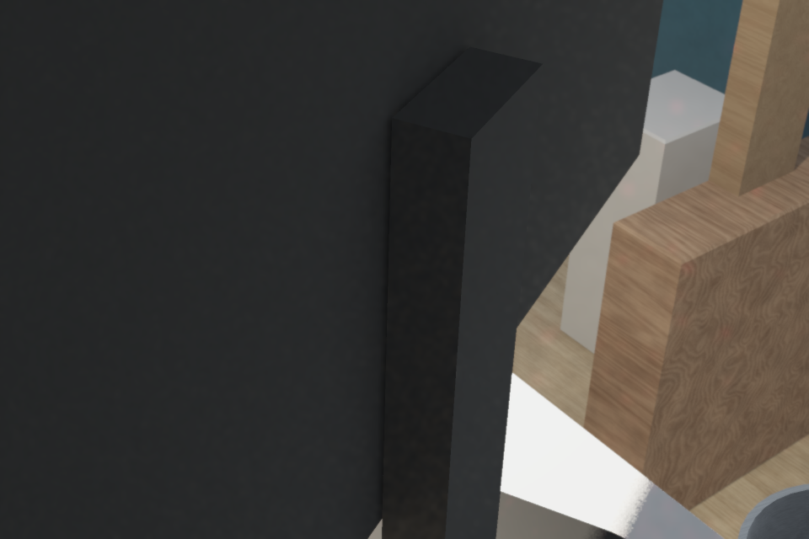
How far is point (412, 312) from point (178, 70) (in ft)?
0.512

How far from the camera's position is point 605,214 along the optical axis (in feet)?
6.854

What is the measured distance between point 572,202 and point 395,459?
19.4 centimetres

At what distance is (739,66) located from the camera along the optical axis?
5.327ft

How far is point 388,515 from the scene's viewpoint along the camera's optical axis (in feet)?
1.486

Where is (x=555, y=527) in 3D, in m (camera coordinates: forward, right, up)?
(0.599, 0.072, -0.123)

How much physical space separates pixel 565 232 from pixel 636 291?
109.3cm

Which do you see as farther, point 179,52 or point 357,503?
point 357,503

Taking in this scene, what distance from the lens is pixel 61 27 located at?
0.222 metres

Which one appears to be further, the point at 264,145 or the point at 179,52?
the point at 264,145

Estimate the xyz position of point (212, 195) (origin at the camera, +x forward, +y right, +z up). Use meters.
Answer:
(0.286, -0.043, 0.017)

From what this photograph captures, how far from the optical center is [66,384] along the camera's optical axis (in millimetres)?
254

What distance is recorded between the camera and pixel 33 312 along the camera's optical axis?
238mm

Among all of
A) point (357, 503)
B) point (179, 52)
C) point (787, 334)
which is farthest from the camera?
point (787, 334)

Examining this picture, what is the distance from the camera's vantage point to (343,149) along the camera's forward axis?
342 millimetres

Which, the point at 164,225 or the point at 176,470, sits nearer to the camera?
the point at 164,225

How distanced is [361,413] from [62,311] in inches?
6.99

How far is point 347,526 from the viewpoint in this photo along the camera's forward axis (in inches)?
16.89

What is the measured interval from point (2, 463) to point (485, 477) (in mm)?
258

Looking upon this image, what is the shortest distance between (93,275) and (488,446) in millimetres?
240

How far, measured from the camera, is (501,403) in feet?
1.523

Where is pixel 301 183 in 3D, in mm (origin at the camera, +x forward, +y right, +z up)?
(324, -27, 22)

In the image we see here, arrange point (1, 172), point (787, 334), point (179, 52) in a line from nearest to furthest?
1. point (1, 172)
2. point (179, 52)
3. point (787, 334)
